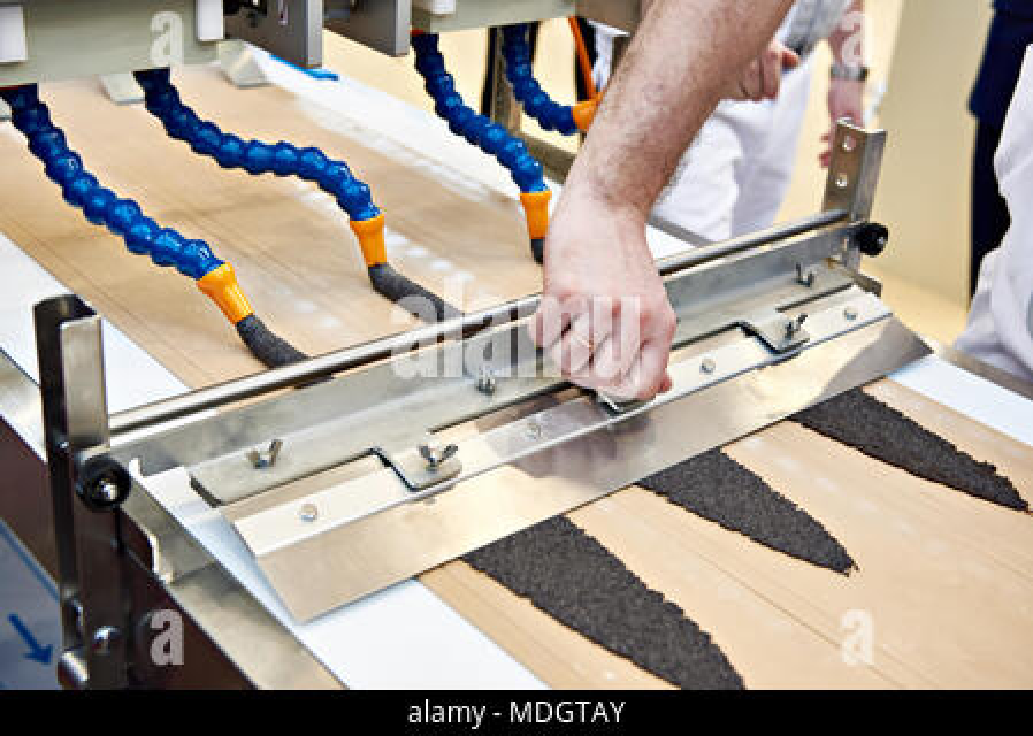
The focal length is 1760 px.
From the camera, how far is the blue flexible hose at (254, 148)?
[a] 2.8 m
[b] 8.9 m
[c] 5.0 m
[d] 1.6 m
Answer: d
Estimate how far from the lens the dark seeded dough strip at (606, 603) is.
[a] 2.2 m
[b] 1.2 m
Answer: b
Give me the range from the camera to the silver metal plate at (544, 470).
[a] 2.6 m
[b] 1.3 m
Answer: b
